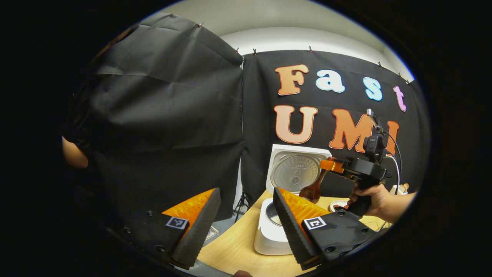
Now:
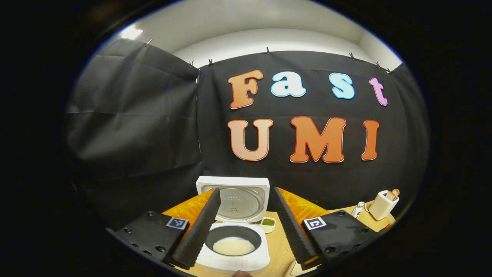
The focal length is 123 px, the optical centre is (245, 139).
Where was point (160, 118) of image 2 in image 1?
[213, 94]
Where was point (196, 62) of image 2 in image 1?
[240, 50]
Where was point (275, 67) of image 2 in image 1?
[318, 64]
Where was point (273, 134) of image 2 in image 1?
[316, 121]
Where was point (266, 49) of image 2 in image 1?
[309, 47]
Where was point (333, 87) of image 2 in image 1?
[366, 88]
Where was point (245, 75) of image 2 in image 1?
[292, 67]
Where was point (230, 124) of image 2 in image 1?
[276, 108]
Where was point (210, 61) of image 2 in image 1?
[254, 51]
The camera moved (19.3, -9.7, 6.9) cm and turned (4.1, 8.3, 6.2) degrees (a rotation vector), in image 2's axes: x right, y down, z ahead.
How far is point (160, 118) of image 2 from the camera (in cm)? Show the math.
Same point in image 1: (213, 94)
Lens distortion: too large to triangulate
Estimated depth ≈ 62.9 cm
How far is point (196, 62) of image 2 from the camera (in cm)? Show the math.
Same point in image 1: (240, 50)
Lens distortion: too large to triangulate
Estimated depth ≈ 103.3 cm
